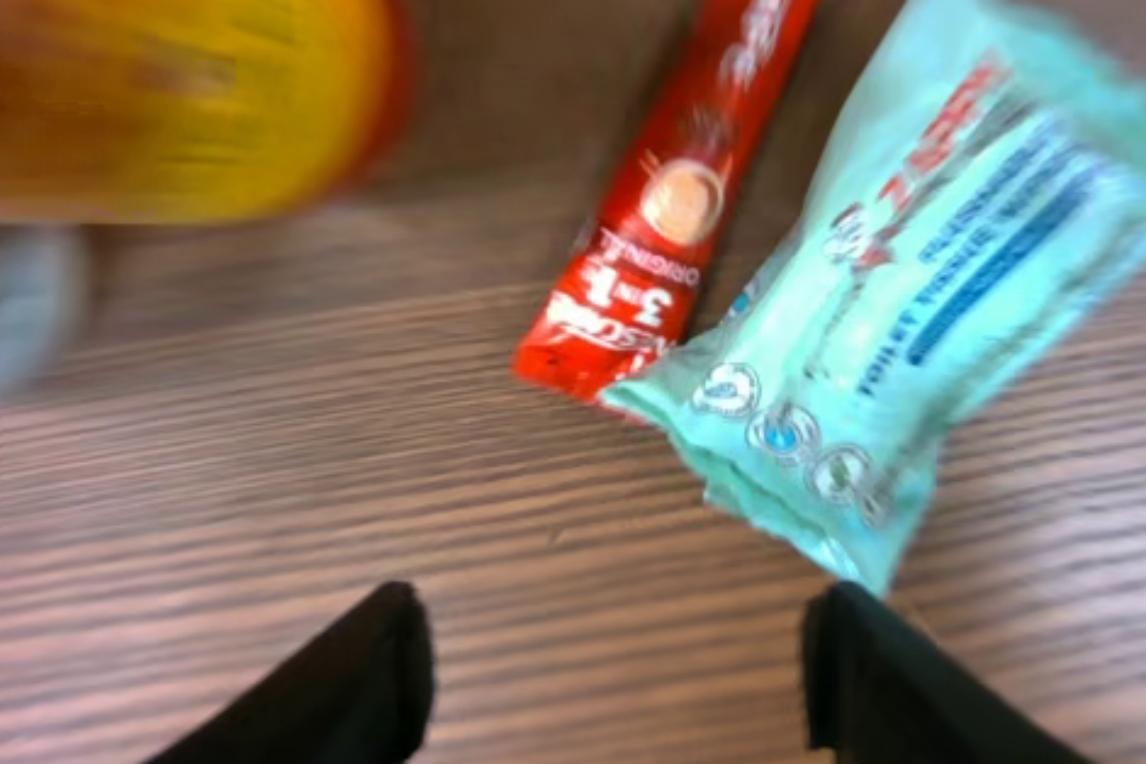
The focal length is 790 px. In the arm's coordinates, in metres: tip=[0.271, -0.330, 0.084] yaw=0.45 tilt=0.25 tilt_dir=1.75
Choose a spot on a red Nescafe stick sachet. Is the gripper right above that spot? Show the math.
Red Nescafe stick sachet: pixel (621, 298)
Spot straight below the gripper: (596, 402)
Error right in the image ≈ 0.005 m
Error up in the image ≈ 0.026 m
Image right, in the arm's axes = (cos(yaw), sin(yaw)) = (cos(0.45), sin(0.45)) = (0.900, 0.435)
Image up, in the arm's axes = (-sin(yaw), cos(yaw)) = (-0.435, 0.900)
Move = error right × image right + error up × image up = 0.005 × (0.900, 0.435) + 0.026 × (-0.435, 0.900) = (-0.007, 0.026) m
New position = tip + move = (0.271, -0.330) + (-0.007, 0.026) = (0.264, -0.304) m
Distance to move = √((-0.007)² + 0.026²) = 0.027 m
Lined up (within 0.02 m)? 0.027 ≥ 0.02, so no
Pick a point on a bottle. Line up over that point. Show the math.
Bottle: pixel (125, 62)
Spot straight below the gripper: (596, 402)
Error right in the image ≈ -0.048 m
Error up in the image ≈ 0.063 m
Image right, in the arm's axes = (cos(yaw), sin(yaw)) = (cos(0.45), sin(0.45)) = (0.900, 0.435)
Image up, in the arm's axes = (-sin(yaw), cos(yaw)) = (-0.435, 0.900)
Move = error right × image right + error up × image up = -0.048 × (0.900, 0.435) + 0.063 × (-0.435, 0.900) = (-0.071, 0.036) m
New position = tip + move = (0.271, -0.330) + (-0.071, 0.036) = (0.200, -0.294) m
Distance to move = √((-0.071)² + 0.036²) = 0.080 m
Lined up already (within 0.02 m)? 0.080 ≥ 0.02, so no
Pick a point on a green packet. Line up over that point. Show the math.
Green packet: pixel (1018, 176)
Spot straight below the gripper: (596, 402)
Error right in the image ≈ 0.077 m
Error up in the image ≈ 0.054 m
Image right, in the arm's axes = (cos(yaw), sin(yaw)) = (cos(0.45), sin(0.45)) = (0.900, 0.435)
Image up, in the arm's axes = (-sin(yaw), cos(yaw)) = (-0.435, 0.900)
Move = error right × image right + error up × image up = 0.077 × (0.900, 0.435) + 0.054 × (-0.435, 0.900) = (0.046, 0.082) m
New position = tip + move = (0.271, -0.330) + (0.046, 0.082) = (0.317, -0.248) m
Distance to move = √(0.046² + 0.082²) = 0.094 m
Lined up already (within 0.02 m)? 0.094 ≥ 0.02, so no
